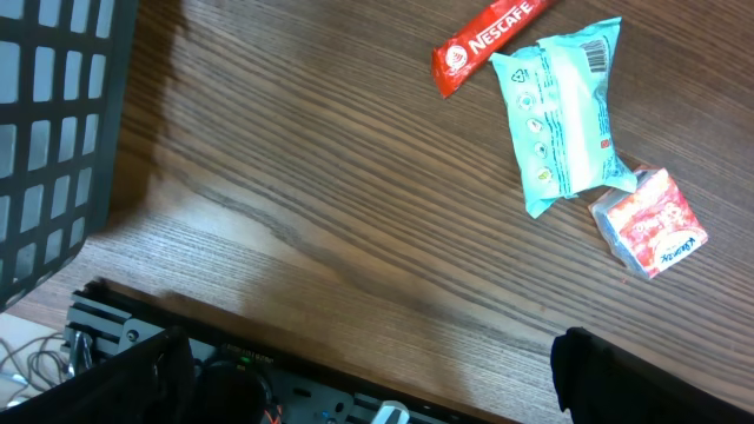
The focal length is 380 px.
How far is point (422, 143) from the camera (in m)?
0.30
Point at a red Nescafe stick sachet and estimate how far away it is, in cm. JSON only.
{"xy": [467, 51], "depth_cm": 26.7}
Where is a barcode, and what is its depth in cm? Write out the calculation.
Location: (595, 48)
Opposite edges: (591, 41), (601, 71)
Size in the image = sqrt((601 - 591)^2 + (71 - 41)^2) = 32 px
Real size: about 2.1 cm
Depth = focal length * real size / size in the image = 380 * 2.1 / 32 = 24.9 cm
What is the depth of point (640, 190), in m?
0.28
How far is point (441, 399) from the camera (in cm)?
36.1
